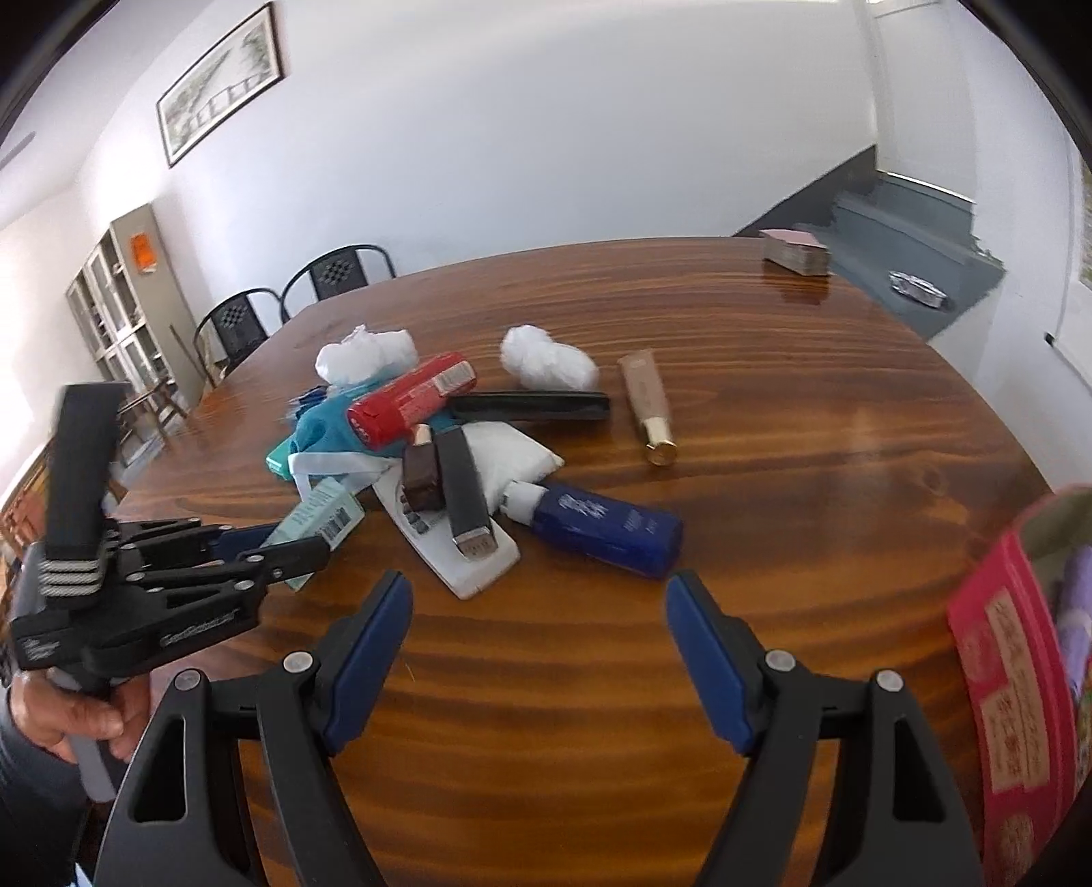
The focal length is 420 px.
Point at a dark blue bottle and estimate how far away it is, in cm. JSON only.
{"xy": [608, 529], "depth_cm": 18.1}
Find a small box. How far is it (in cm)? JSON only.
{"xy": [796, 253], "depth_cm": 43.5}
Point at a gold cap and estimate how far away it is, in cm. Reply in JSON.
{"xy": [661, 446], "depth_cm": 22.5}
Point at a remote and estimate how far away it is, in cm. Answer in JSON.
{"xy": [471, 568], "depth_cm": 18.5}
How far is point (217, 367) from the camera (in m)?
2.292
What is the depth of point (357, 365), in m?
0.274
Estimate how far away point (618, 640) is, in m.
0.162
